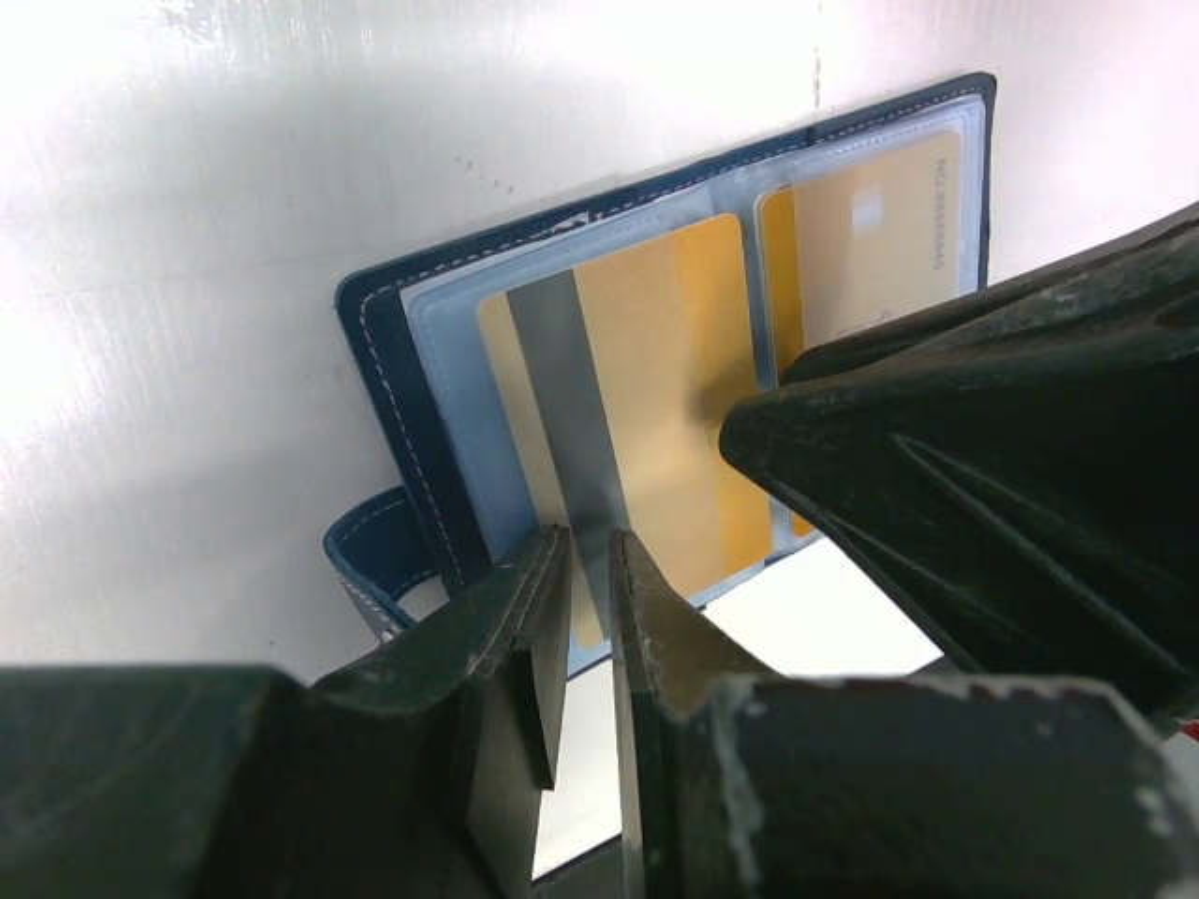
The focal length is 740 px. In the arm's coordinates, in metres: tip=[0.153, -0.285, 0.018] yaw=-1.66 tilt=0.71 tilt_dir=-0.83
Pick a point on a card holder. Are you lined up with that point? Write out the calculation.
Card holder: pixel (409, 313)
Where the gripper would land if lowered vertically: (583, 535)
Error right in the picture ≈ -0.030 m
Error up in the picture ≈ 0.048 m
Picture right, in the arm's axes = (cos(yaw), sin(yaw)) = (cos(-1.66), sin(-1.66)) = (-0.089, -0.996)
Picture up, in the arm's axes = (-sin(yaw), cos(yaw)) = (0.996, -0.089)
Move = error right * picture right + error up * picture up = -0.030 * (-0.089, -0.996) + 0.048 * (0.996, -0.089) = (0.050, 0.026) m
Target = tip + move = (0.153, -0.285) + (0.050, 0.026) = (0.203, -0.259) m
Distance to move = sqrt(0.050^2 + 0.026^2) = 0.056 m
Lined up (within 0.02 m)? 0.056 >= 0.02, so no
